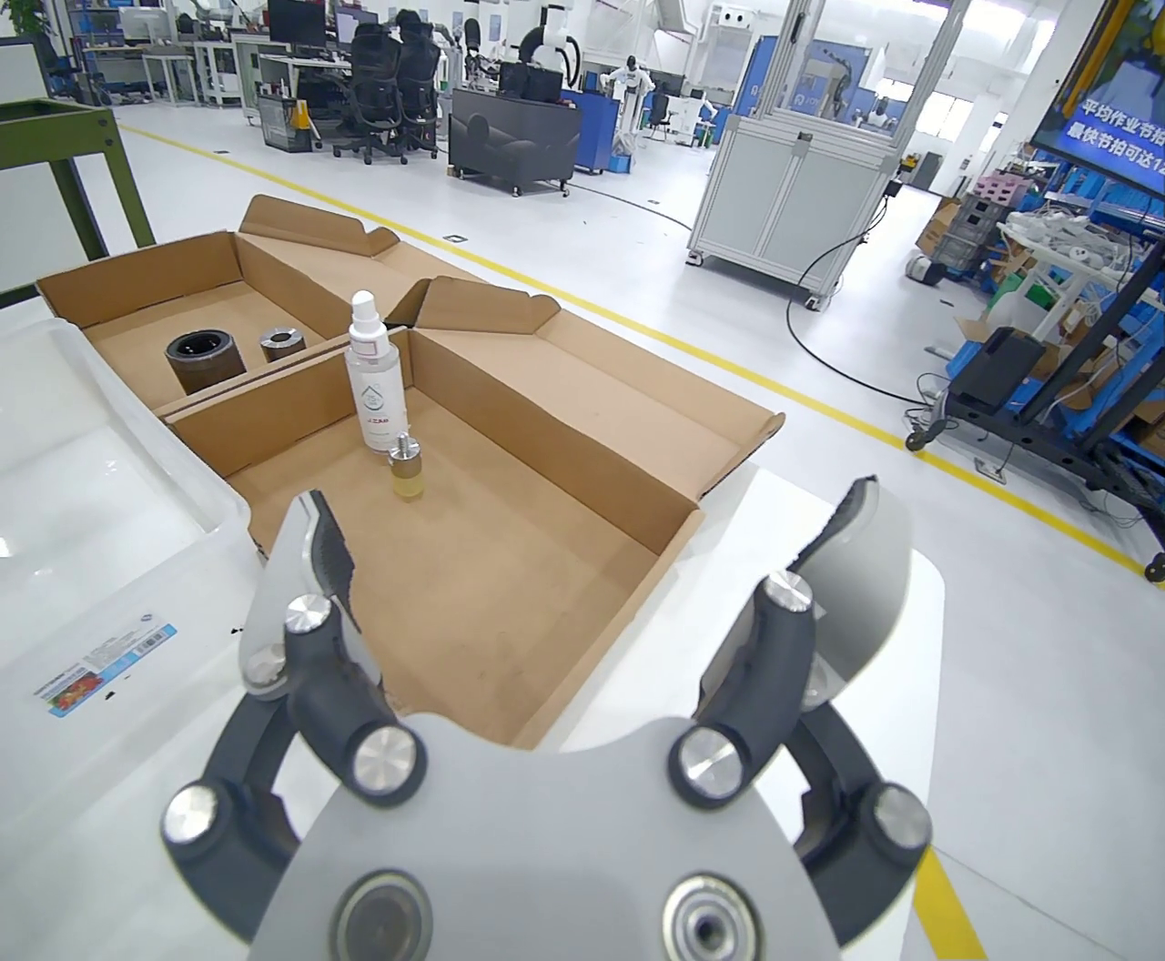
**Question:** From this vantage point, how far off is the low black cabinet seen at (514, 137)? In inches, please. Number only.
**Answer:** 122.5

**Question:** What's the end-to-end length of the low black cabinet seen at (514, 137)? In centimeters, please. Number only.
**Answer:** 105.3

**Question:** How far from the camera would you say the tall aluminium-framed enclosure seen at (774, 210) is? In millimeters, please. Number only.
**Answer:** 2514

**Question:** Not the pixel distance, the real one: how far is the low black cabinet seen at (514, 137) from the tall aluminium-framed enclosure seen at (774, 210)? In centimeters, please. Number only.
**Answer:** 194.9

